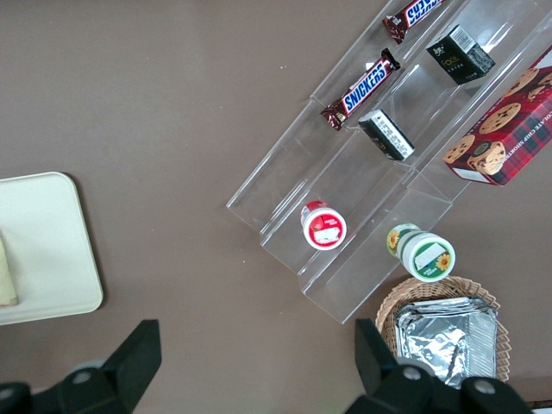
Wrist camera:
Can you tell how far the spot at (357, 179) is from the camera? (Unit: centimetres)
I'd estimate 60.5 cm.
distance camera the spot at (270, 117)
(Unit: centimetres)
Depth: 58.6 cm.
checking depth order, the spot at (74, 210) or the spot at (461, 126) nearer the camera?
That's the spot at (461, 126).
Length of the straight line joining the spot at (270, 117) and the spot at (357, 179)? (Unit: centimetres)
Best guess: 18.7 cm.
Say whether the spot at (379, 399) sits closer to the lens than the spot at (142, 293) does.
yep
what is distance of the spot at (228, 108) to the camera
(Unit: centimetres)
Estimated at 57.9 cm.
